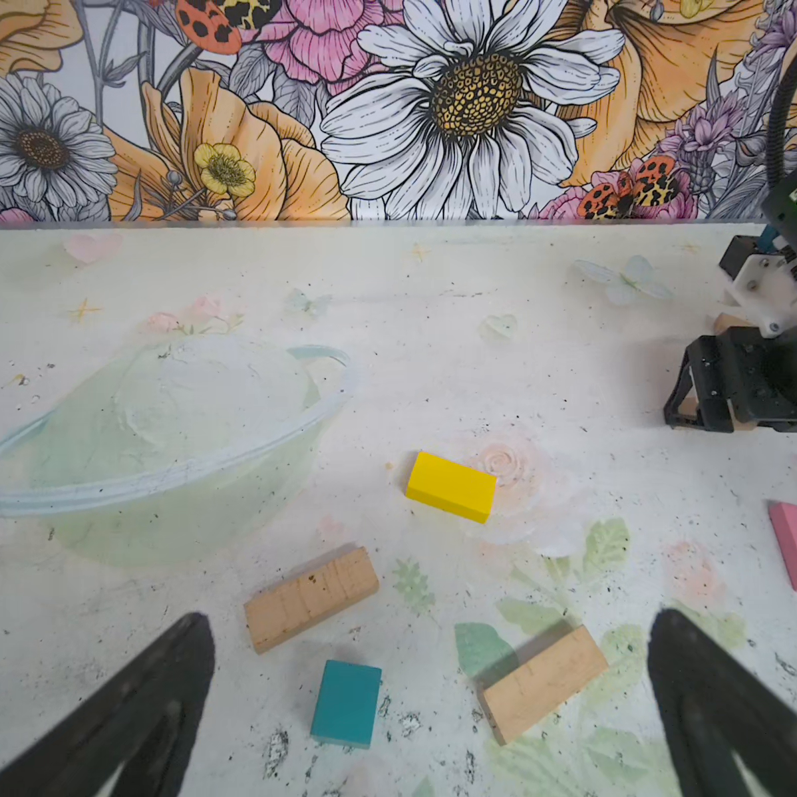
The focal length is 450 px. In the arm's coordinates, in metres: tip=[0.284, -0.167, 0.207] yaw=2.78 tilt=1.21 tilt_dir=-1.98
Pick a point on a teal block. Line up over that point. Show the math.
Teal block: at (345, 702)
Going straight down, the gripper lands at: (382, 755)
Gap right in the image ~ -0.020 m
Gap up in the image ~ 0.017 m
Image right, in the arm's axes = (cos(yaw), sin(yaw)) = (cos(2.78), sin(2.78)) = (-0.935, 0.354)
Image up, in the arm's axes = (-sin(yaw), cos(yaw)) = (-0.354, -0.935)
Move = gap right * image right + gap up * image up = -0.020 * (-0.935, 0.354) + 0.017 * (-0.354, -0.935) = (0.013, -0.023) m
New position = tip + move = (0.284, -0.167) + (0.013, -0.023) = (0.297, -0.190) m
Length of the move = sqrt(0.013**2 + (-0.023)**2) = 0.026 m
Lined up already (within 0.02 m)? 0.026 >= 0.02, so no
